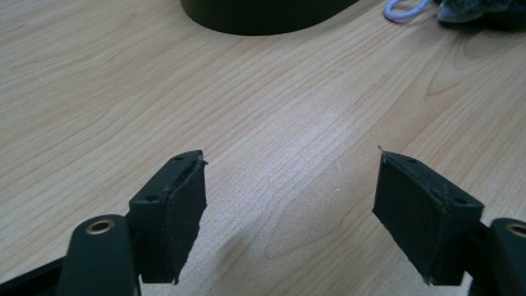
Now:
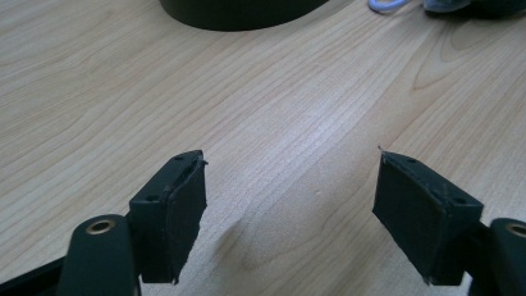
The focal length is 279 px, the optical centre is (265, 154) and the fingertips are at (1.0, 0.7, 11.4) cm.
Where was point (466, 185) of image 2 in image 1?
[479, 187]
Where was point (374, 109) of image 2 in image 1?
[390, 113]
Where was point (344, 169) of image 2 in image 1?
[362, 169]
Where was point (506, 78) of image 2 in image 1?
[518, 87]
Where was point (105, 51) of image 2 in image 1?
[130, 51]
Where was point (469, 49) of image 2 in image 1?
[481, 58]
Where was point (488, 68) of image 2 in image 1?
[500, 77]
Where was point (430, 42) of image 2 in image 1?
[443, 50]
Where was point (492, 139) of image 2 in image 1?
[504, 143]
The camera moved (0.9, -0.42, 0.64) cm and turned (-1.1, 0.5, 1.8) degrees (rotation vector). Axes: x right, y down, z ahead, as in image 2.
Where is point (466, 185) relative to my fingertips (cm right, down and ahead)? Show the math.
In image 1: (479, 187)
Lens distortion: small
Corrected for the turn = (479, 187) rotated by (1.1, -0.5, -1.8) degrees = (476, 175)
Shift in x = 476 − 466 = 10 px
Pixels from centre = 476 − 265 = 211 px
Depth = (focal length × move right − pixels from centre × move ahead) ÷ shift = (279 × 0.9 − 211 × 0.64) ÷ 10 = (251.1 − 135.04) ÷ 10 = 116.06 ÷ 10 = 11.6 cm
Right of the camera = (x − centre x) × depth ÷ focal length = (466 − 265) × 11.6 ÷ 279 = 8.4 cm
Down from the camera = (y − centre y) × depth ÷ focal length = (185 − 154) × 11.6 ÷ 279 = 1.3 cm
Offset = (right, down, depth) − fingertips = (8.4, 1.3, 11.6) − (1.0, 0.7, 11.4) = (7.4, 0.6, 0.2) cm
Between the fingers? no
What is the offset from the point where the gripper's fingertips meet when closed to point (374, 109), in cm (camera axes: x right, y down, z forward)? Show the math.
In image 1: (390, 113)
Lens distortion: small
Corrected for the turn = (390, 113) rotated by (1.1, -0.5, -1.8) degrees = (386, 104)
Shift in x = 386 − 374 = 12 px
Pixels from centre = 386 − 265 = 121 px
Depth = (focal length × move right − pixels from centre × move ahead) ÷ shift = (279 × 0.9 − 121 × 0.64) ÷ 12 = (251.1 − 77.44) ÷ 12 = 173.66 ÷ 12 = 14.5 cm
Right of the camera = (x − centre x) × depth ÷ focal length = (374 − 265) × 14.5 ÷ 279 = 5.7 cm
Down from the camera = (y − centre y) × depth ÷ focal length = (109 − 154) × 14.5 ÷ 279 = -2.3 cm
Offset = (right, down, depth) − fingertips = (5.7, -2.3, 14.5) − (1.0, 0.7, 11.4) = (4.7, -3.0, 3.1) cm
Between the fingers? no
